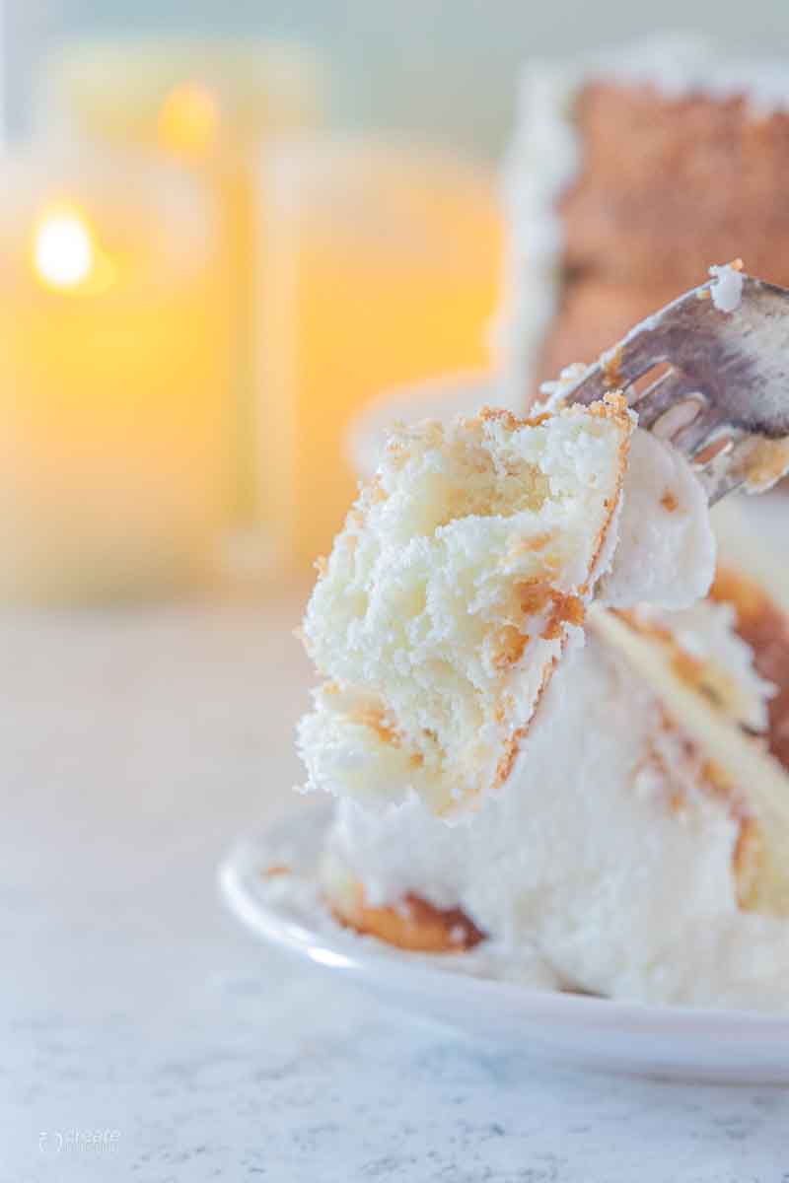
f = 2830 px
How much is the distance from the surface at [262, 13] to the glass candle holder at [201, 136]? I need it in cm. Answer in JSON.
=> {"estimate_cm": 4.8}
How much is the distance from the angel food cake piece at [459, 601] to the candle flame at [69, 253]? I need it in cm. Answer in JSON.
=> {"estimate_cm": 32.3}
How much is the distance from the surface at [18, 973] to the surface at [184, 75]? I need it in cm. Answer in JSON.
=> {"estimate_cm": 34.5}
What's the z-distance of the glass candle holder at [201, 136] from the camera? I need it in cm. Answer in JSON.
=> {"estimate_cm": 73.0}
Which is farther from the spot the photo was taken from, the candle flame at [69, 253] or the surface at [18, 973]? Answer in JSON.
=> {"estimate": "candle flame at [69, 253]"}
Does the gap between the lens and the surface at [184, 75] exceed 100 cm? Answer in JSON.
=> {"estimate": false}
